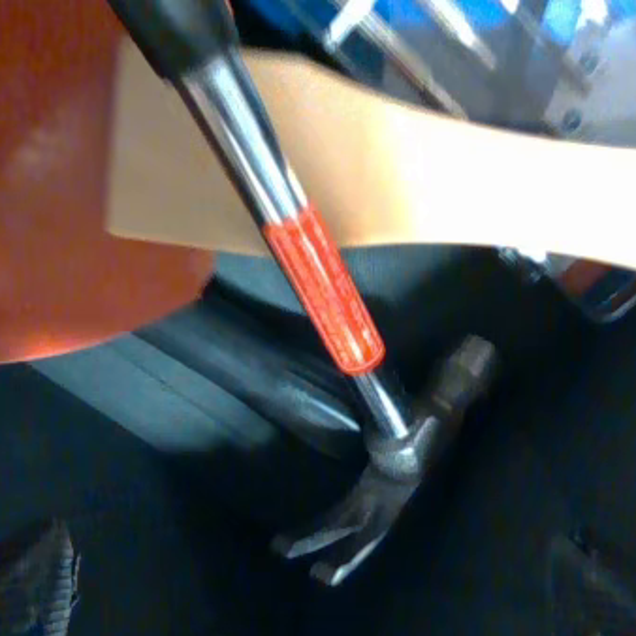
**Let me know the depth of the hammer located at <211, 81>. Use inches. Roughly is fine. Number only.**
3

**how much to move the arm left or right and up or down so it lines up with the hammer located at <211, 81>
Use inches. Roughly is fine. Number only. Count right and down as positive.**
(0, -3)

